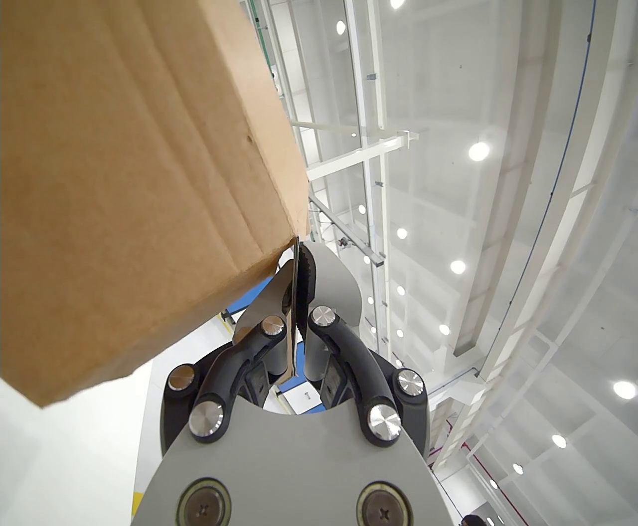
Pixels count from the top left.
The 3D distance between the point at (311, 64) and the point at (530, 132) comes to 3.38 m.
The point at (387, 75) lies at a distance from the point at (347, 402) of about 4.44 m.
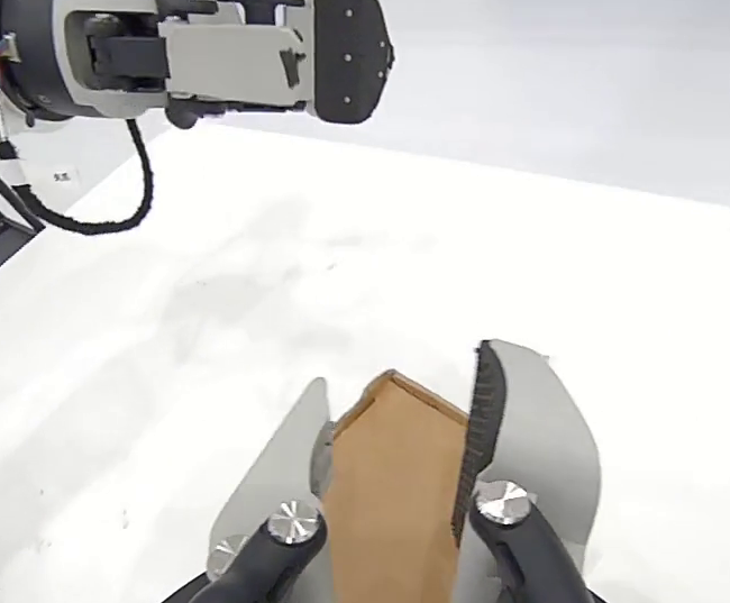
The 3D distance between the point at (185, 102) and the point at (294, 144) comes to 0.34 m.
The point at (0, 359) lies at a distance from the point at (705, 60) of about 1.83 m.
